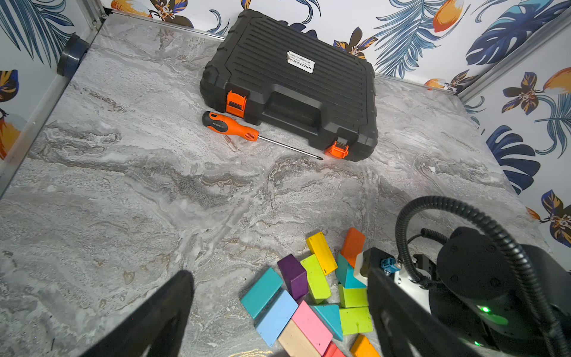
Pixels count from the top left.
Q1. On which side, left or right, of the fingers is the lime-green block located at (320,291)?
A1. Looks like right.

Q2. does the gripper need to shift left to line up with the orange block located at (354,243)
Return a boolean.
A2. False

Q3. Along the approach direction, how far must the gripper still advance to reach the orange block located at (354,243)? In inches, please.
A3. 7.9 inches forward.

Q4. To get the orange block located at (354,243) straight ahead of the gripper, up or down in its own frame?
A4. For pointing at the orange block located at (354,243), the required vertical shift in the end effector's frame is down.

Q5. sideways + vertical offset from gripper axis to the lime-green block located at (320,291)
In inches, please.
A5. It's 2.4 inches right and 8.4 inches down in the gripper's frame.

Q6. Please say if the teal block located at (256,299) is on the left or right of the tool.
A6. Left, that's it.

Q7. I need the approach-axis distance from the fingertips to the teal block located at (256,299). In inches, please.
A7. 4.4 inches along the approach axis.

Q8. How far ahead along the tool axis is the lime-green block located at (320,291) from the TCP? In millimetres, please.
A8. Approx. 135 millimetres.

